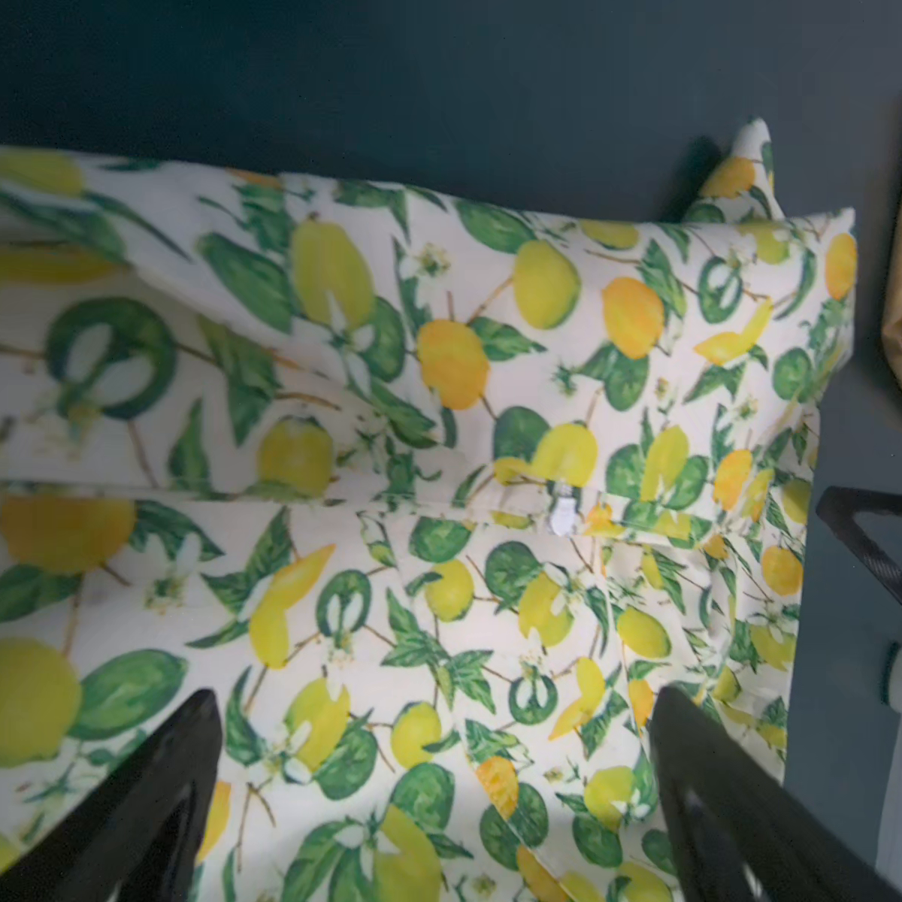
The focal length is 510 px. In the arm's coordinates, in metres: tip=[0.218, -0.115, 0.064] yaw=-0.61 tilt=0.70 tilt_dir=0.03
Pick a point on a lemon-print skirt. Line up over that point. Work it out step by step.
Lemon-print skirt: pixel (373, 458)
Where the gripper would land: (318, 625)
Offset right in the picture: about 0.004 m
Offset up in the picture: about 0.044 m
Picture right, in the arm's axes = (cos(yaw), sin(yaw)) = (cos(-0.61), sin(-0.61)) = (0.820, -0.573)
Picture up, in the arm's axes = (-sin(yaw), cos(yaw)) = (0.573, 0.820)
Move = offset right * picture right + offset up * picture up = 0.004 * (0.820, -0.573) + 0.044 * (0.573, 0.820) = (0.028, 0.034) m
Target = tip + move = (0.218, -0.115) + (0.028, 0.034) = (0.246, -0.081) m
Distance to move = sqrt(0.028^2 + 0.034^2) = 0.044 m
Lined up before moving (within 0.02 m)? 0.044 >= 0.02, so no
